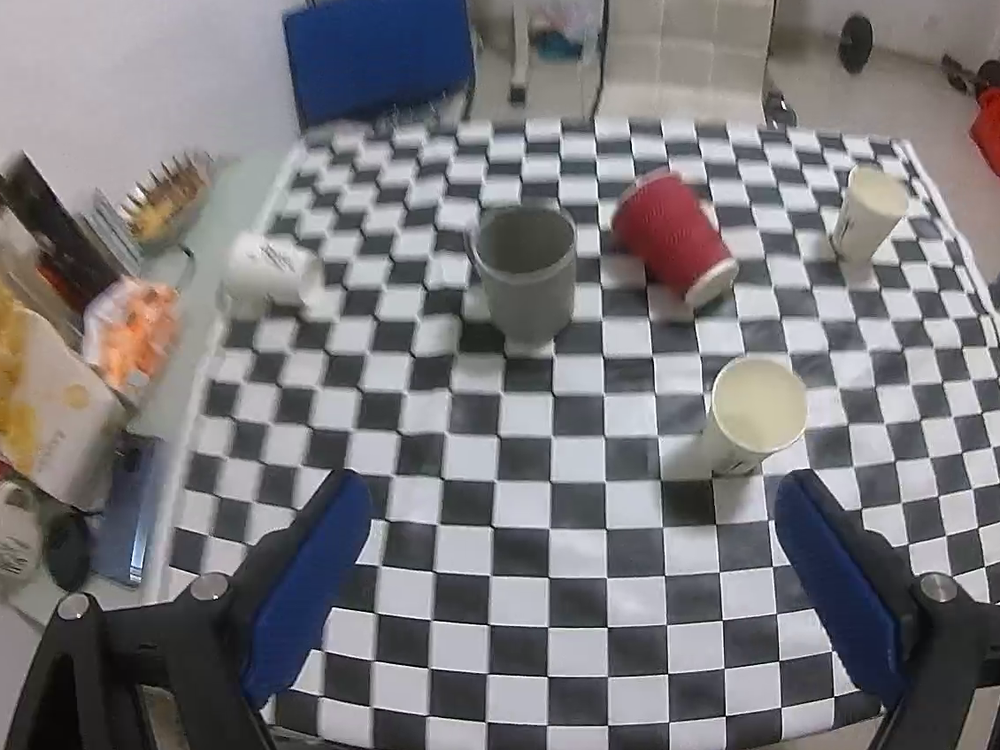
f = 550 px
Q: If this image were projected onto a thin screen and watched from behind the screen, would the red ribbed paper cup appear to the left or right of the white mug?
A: left
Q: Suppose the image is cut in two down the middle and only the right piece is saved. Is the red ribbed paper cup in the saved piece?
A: yes
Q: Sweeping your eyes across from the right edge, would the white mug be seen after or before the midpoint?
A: after
